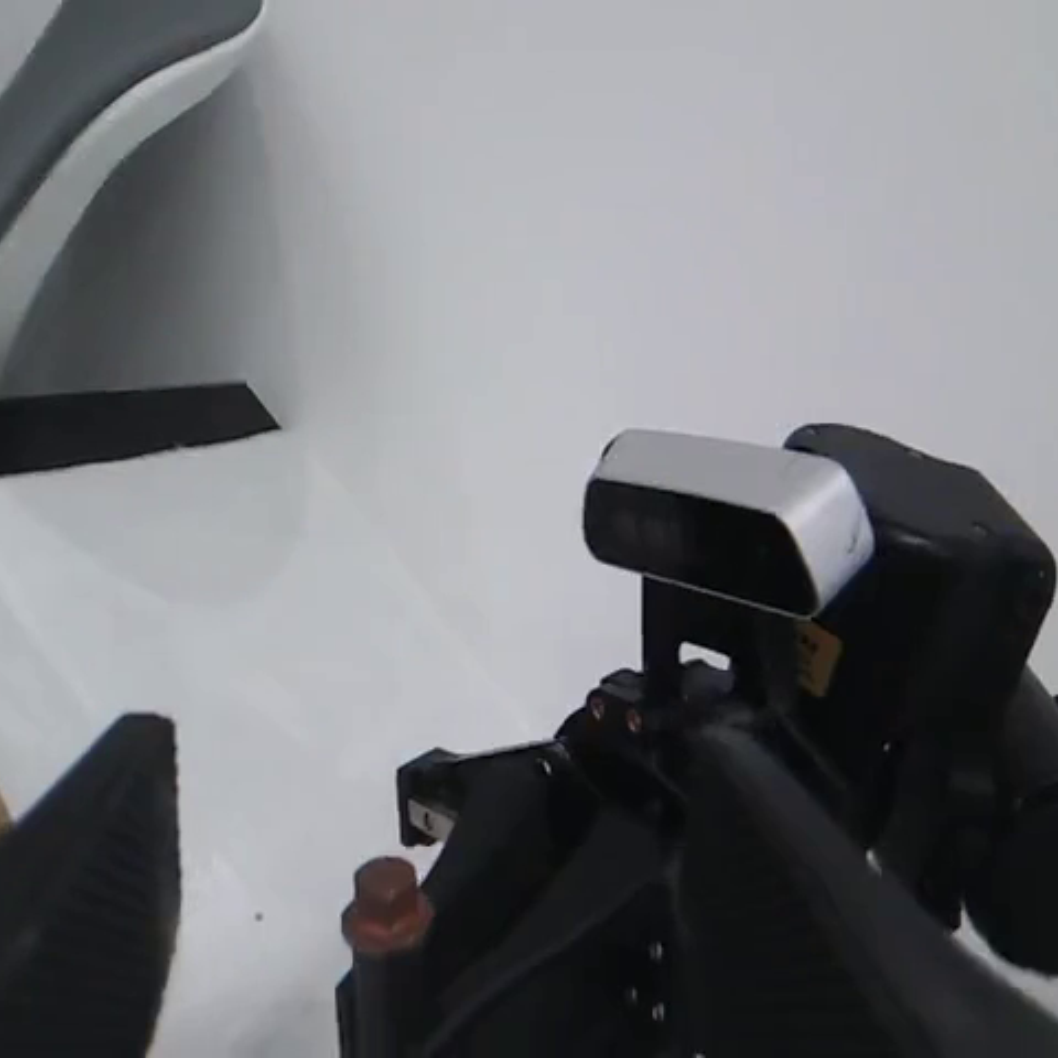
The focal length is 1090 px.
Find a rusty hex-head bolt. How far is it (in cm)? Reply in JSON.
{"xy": [386, 920], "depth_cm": 22.5}
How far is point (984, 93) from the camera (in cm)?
47.2
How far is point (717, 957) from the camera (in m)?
0.11
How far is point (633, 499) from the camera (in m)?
0.26
